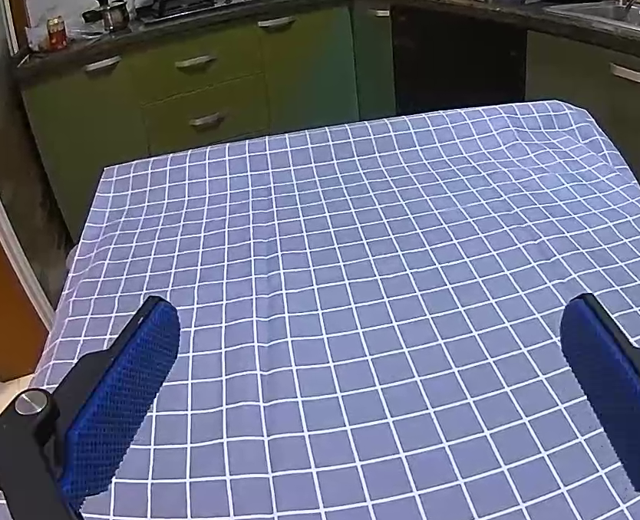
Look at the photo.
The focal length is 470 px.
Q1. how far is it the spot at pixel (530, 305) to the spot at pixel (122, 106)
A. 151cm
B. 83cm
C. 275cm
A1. A

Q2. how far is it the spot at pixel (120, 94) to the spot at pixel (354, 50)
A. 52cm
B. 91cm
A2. B

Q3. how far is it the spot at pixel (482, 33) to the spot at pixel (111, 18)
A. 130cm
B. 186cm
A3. A

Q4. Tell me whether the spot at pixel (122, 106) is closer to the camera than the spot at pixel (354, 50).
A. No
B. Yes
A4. B

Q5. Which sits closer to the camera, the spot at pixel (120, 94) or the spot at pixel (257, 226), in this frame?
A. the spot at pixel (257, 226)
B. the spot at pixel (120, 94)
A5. A

